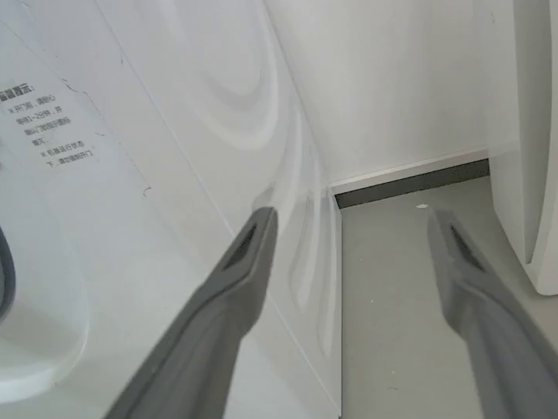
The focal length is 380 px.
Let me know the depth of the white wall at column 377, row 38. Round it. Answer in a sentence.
I'd estimate 0.64 m.
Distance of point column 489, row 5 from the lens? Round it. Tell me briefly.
Estimated at 0.37 m.
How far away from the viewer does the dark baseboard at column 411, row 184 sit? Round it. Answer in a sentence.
It's 0.80 m away.
